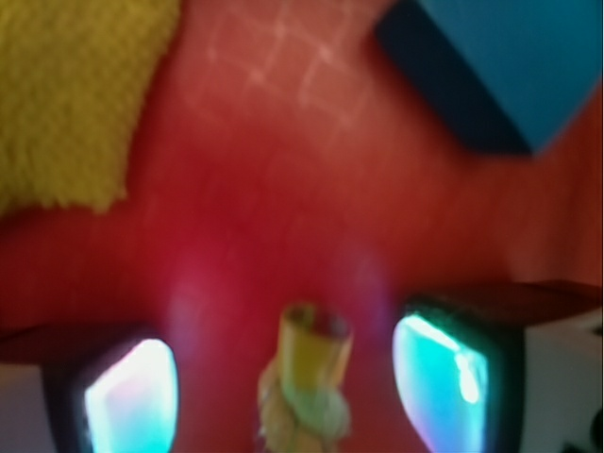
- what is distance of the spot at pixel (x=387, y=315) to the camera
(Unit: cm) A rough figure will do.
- 7 cm
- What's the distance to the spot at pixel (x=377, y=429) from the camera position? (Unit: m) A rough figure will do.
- 0.07 m
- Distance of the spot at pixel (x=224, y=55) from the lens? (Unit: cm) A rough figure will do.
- 5 cm
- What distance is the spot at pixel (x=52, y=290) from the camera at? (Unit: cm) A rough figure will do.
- 6 cm
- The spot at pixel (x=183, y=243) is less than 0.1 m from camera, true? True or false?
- true
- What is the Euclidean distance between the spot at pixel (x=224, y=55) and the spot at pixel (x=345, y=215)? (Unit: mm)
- 37 mm
